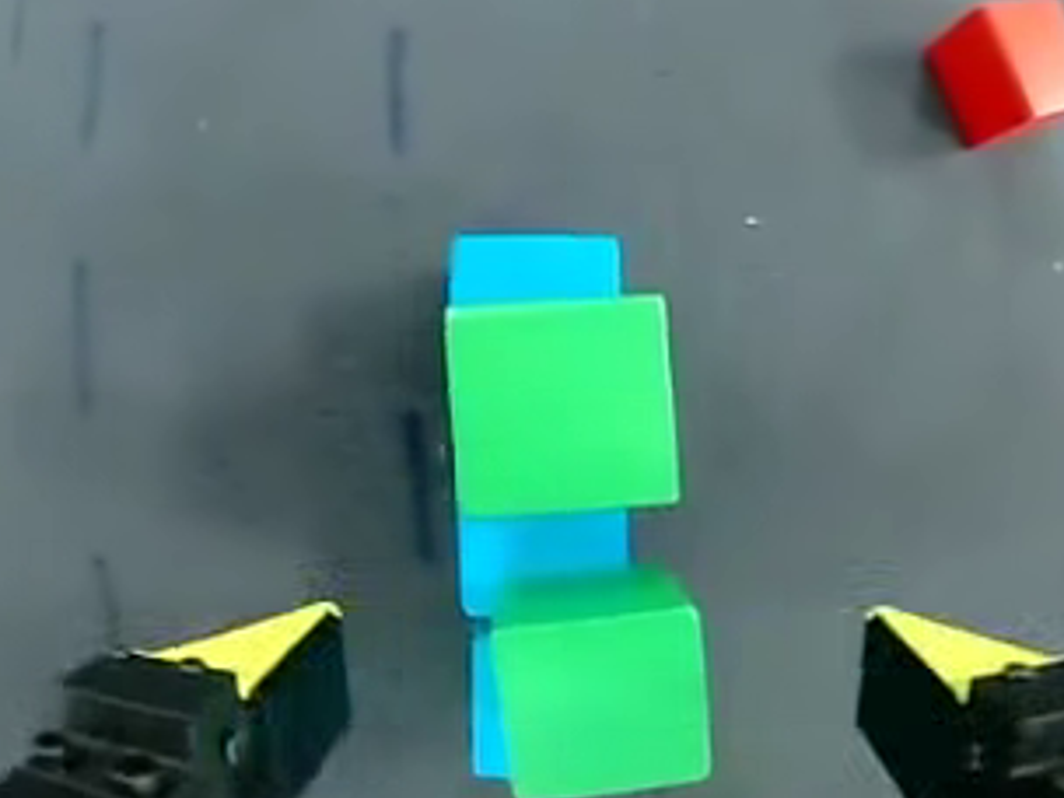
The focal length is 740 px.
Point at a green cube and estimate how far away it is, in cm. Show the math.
Pixel: (561, 393)
Opposite edges: (454, 415), (670, 398)
Span in the image = √((670 - 454)² + (415 - 398)²) = 217 px
Physical span ≈ 2.9 cm
Distance = focal length · physical span / span in the image = 740 · 2.9 / 217 = 9.9 cm
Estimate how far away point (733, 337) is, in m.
0.163
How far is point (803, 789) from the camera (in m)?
0.158
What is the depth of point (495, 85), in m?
0.160
